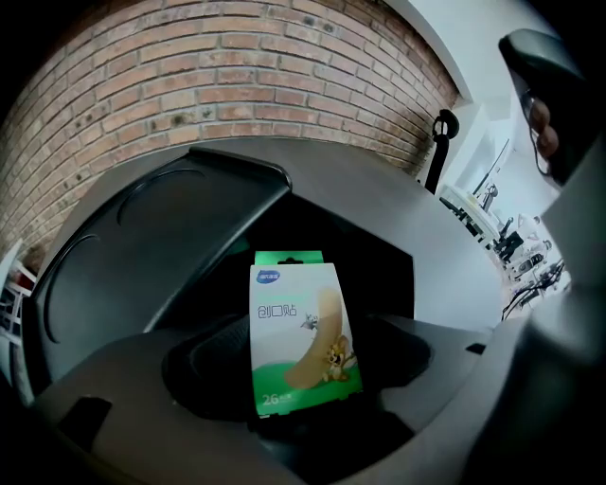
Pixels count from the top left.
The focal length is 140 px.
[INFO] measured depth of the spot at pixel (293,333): 7.5 centimeters
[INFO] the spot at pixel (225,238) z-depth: 7.1 centimeters
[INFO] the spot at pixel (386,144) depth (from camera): 64.2 centimeters
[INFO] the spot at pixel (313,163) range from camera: 34.0 centimeters
